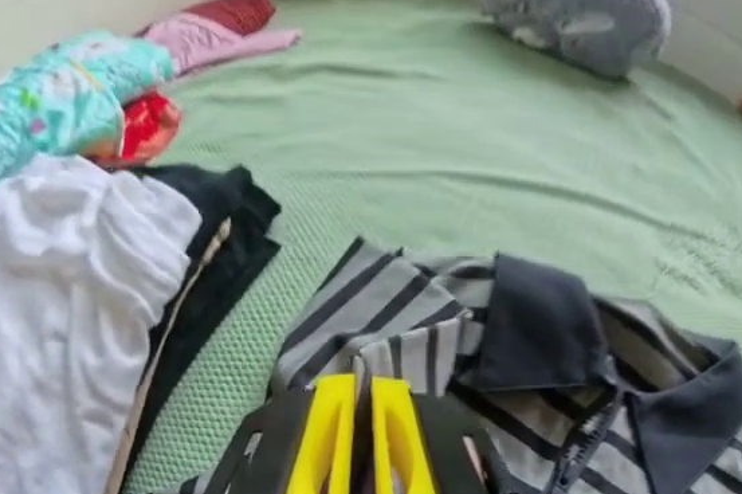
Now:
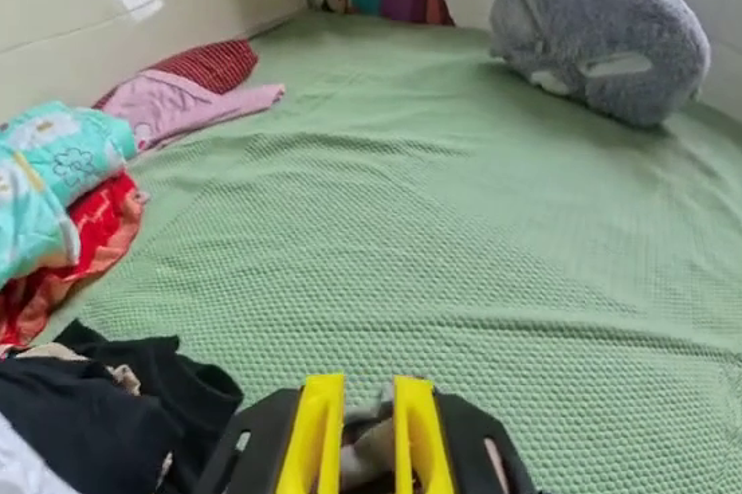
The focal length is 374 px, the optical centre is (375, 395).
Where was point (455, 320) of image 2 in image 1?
[441, 174]
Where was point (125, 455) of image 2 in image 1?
[216, 186]
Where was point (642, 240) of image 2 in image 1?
[593, 147]
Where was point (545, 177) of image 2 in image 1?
[517, 101]
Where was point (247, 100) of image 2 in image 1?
[267, 41]
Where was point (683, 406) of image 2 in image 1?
[622, 242]
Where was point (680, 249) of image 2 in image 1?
[628, 156]
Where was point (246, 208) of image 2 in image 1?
[274, 112]
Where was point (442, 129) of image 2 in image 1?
[434, 66]
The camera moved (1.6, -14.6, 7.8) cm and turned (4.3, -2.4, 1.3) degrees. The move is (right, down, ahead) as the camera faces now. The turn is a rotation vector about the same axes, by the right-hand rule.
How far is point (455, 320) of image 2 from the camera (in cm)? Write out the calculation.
In image 1: (441, 174)
Lens distortion: too large to triangulate
Estimated depth ~ 28.4 cm
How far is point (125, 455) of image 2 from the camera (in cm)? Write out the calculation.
In image 1: (216, 186)
Lens distortion: too large to triangulate
Estimated depth ~ 14.8 cm
